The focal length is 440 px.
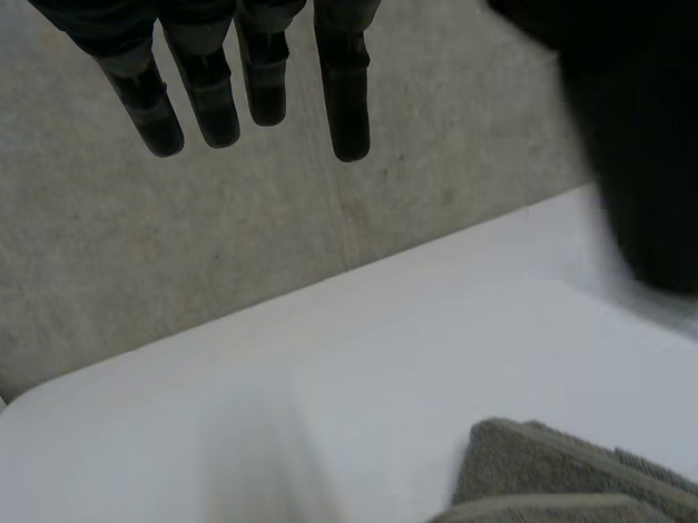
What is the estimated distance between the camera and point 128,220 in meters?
0.631

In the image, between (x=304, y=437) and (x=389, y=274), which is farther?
(x=389, y=274)

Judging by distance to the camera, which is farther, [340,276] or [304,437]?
[340,276]

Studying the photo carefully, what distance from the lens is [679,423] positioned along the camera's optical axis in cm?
43.8

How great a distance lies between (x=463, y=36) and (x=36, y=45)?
1.992 feet

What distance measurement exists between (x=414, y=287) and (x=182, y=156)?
39.8 cm

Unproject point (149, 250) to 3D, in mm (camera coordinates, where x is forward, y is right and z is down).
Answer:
(653, -297, -16)

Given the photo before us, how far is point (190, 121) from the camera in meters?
0.618

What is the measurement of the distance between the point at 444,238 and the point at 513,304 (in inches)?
8.60

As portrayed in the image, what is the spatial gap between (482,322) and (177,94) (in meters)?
0.523

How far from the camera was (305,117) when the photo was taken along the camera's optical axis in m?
0.670

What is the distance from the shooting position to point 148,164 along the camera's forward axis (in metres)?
0.618

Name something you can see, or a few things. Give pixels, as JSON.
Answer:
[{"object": "towel", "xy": [573, 485]}]

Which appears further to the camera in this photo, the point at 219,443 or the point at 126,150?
the point at 126,150

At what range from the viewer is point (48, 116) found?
22.20 inches

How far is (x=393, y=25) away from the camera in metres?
0.671

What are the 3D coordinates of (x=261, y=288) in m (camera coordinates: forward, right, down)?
(0.727, -0.146, 0.046)

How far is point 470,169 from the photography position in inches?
31.21
